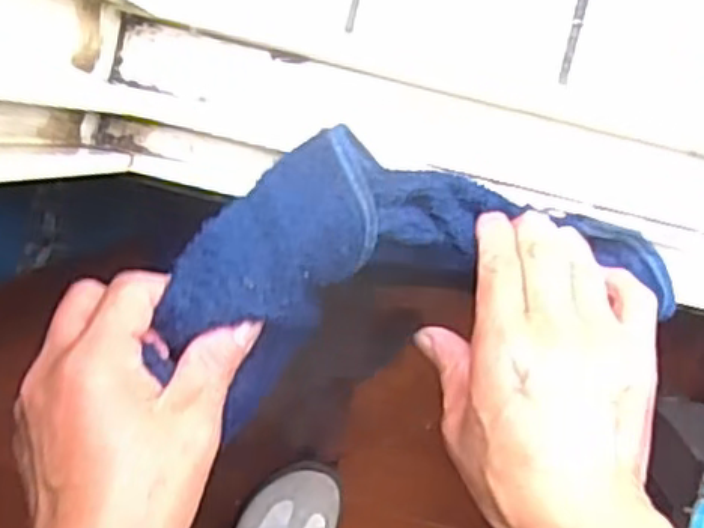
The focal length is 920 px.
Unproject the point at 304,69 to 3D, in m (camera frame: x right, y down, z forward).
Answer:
(-0.021, -0.088, 0.421)

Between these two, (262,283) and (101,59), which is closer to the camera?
(262,283)

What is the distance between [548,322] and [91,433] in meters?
0.17

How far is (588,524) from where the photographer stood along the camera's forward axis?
31.6 centimetres

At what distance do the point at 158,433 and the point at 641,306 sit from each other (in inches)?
7.55

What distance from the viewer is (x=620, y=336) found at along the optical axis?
0.36 m

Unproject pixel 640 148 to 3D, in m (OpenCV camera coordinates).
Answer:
(0.133, -0.054, 0.420)

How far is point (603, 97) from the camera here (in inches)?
17.12

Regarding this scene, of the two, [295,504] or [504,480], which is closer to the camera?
[504,480]

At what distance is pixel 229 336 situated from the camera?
1.188ft

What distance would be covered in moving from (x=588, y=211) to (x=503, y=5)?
109mm

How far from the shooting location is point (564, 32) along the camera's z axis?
43.3 centimetres

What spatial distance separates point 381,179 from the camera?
384 millimetres

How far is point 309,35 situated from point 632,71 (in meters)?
0.15

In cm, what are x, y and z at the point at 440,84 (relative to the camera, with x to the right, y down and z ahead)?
(4.2, -8.5, 43.8)

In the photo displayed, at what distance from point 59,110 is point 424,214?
155mm

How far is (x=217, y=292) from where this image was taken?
360 millimetres

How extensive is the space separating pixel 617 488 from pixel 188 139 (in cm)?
24.2

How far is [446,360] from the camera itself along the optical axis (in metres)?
0.39

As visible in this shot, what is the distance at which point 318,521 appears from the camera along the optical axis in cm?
88.4

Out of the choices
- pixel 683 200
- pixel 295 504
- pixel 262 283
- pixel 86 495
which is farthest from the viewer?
pixel 295 504

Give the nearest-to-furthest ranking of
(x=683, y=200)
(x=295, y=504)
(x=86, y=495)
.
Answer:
(x=86, y=495) < (x=683, y=200) < (x=295, y=504)
